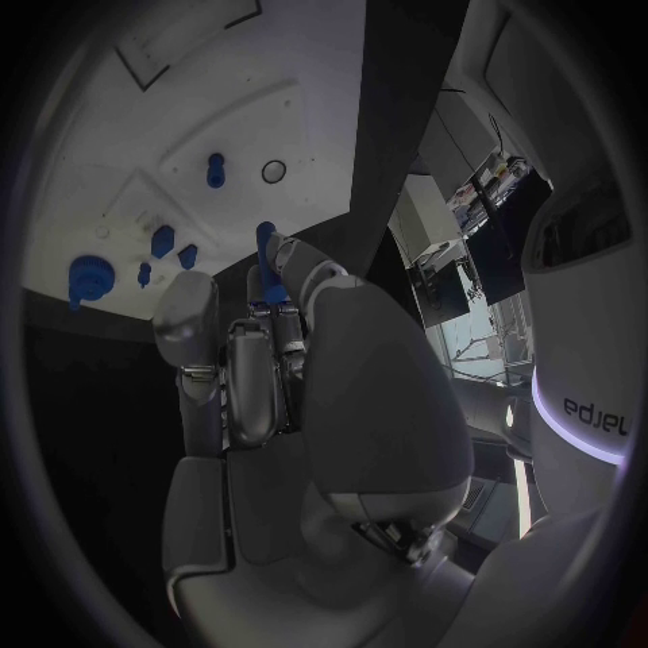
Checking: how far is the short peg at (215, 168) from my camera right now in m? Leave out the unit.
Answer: 0.099
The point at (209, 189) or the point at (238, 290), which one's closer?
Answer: point at (209, 189)
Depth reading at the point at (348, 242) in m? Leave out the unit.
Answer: 0.323
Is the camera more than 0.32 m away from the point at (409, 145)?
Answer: no
